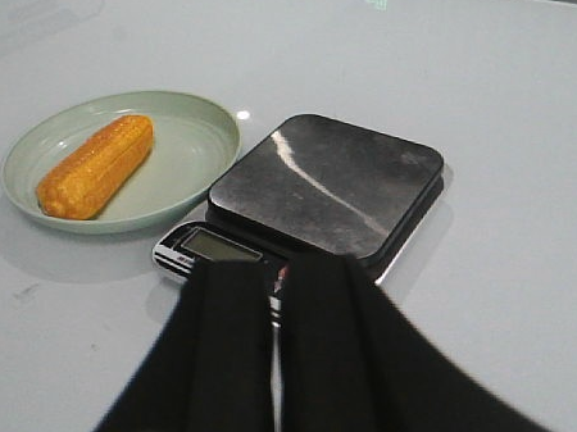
### If the corn is the target, which direction of camera turn would worsen the aim, left or right?
right

### Should someone behind the camera, looking the same way, grab the corn with their right or left hand to avoid reaching across their body?
left

